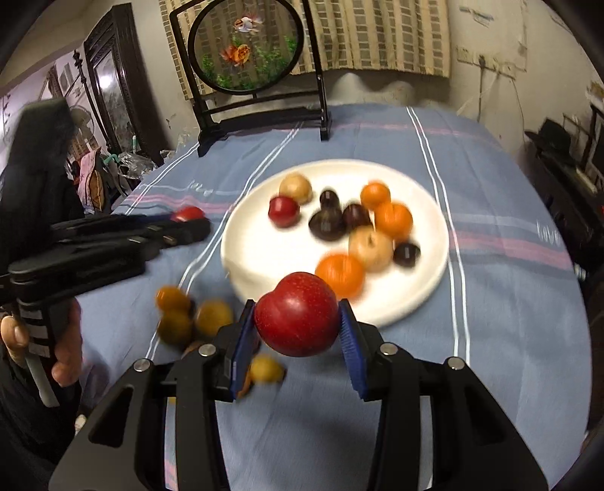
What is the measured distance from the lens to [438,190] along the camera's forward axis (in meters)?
0.288

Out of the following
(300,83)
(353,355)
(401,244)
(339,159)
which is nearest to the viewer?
(353,355)

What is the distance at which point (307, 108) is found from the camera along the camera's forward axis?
502 millimetres

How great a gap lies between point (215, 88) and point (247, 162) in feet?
0.871

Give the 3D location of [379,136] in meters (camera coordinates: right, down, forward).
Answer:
(0.168, -0.234, 0.430)

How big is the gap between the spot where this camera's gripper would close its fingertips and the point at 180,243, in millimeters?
89

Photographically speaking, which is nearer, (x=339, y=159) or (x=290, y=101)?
(x=339, y=159)

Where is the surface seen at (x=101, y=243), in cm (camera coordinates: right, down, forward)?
(-8.9, -0.2, 7.6)

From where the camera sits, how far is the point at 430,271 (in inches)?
7.62

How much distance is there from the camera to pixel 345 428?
13.9 centimetres

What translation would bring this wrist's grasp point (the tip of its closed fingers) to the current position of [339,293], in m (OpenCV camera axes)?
(0.033, 0.002, 0.062)

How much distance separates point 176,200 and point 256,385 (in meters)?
0.376

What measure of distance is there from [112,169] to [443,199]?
2.362 metres

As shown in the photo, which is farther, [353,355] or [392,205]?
[392,205]

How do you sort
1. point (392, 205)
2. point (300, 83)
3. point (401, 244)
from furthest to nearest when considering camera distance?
point (300, 83) → point (392, 205) → point (401, 244)

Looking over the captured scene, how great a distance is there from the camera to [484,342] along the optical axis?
151 mm

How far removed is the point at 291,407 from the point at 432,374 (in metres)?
0.139

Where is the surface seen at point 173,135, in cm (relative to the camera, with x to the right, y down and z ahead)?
(-95.6, -85.1, 142.2)

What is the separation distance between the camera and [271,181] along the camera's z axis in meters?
0.323

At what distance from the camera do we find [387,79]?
32.62 inches

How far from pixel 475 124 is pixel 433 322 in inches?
24.00

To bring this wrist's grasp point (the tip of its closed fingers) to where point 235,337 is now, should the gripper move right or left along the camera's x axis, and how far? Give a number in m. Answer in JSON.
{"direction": "left", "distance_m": 0.026}

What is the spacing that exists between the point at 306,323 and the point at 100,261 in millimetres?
98

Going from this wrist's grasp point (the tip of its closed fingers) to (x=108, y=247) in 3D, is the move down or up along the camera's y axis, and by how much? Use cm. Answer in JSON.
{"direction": "up", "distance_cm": 3.7}

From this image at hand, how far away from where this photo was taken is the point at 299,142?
49.1 centimetres

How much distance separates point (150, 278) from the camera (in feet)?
0.927

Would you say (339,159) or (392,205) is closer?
(392,205)
